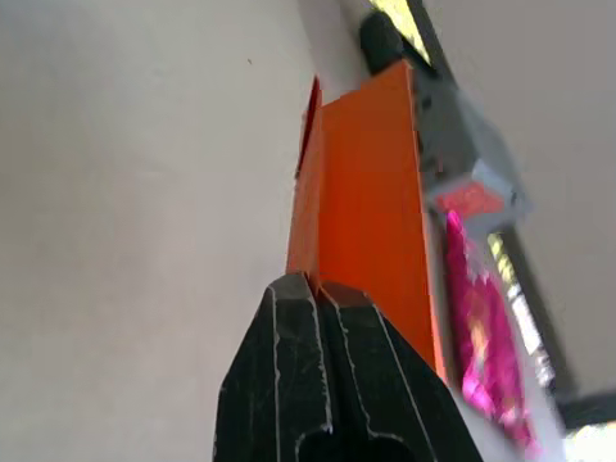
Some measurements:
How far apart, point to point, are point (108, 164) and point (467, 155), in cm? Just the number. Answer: 34.3
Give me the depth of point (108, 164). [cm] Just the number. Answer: 20.1
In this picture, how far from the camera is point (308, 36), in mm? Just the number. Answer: 436
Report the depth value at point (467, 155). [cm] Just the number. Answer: 45.7
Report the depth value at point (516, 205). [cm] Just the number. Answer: 53.7
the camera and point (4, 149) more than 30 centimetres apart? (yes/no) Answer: No
